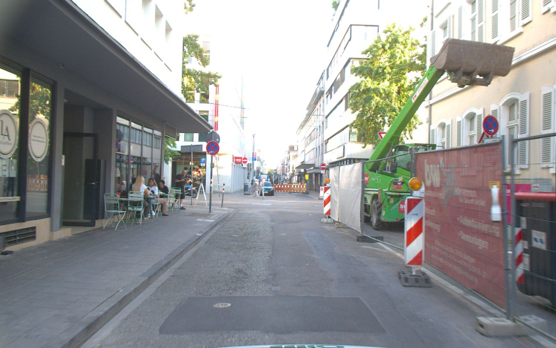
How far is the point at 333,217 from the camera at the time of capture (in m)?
16.9

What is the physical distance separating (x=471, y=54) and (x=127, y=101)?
9.97m

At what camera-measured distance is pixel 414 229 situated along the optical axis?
7358 millimetres

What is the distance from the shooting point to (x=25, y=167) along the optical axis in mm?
8489

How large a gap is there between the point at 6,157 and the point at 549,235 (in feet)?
27.4

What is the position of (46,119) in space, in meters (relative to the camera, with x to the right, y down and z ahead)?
(-4.69, -0.99, 9.31)

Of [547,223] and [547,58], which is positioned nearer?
[547,223]

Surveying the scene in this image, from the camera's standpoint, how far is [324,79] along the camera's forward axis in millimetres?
66236

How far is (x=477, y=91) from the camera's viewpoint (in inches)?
648

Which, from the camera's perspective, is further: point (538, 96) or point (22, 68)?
point (538, 96)

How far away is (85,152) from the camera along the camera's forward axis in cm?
1258

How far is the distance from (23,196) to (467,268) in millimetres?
8528

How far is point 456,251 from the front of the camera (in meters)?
6.66

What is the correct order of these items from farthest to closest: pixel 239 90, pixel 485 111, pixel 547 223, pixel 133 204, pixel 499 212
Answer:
1. pixel 239 90
2. pixel 485 111
3. pixel 133 204
4. pixel 547 223
5. pixel 499 212

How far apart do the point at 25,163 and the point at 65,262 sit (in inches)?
77.3

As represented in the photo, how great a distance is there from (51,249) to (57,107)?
2824 millimetres

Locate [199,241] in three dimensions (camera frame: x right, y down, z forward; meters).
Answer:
(-2.03, 1.63, 11.47)

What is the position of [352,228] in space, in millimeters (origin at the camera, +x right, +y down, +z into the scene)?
(2263, 1779, 15175)

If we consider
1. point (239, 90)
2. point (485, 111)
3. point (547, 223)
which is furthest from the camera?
point (239, 90)

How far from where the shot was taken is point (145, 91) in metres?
12.2

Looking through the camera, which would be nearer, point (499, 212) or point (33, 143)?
point (499, 212)

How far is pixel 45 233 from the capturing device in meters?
9.29

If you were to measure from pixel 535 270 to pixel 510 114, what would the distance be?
9693mm
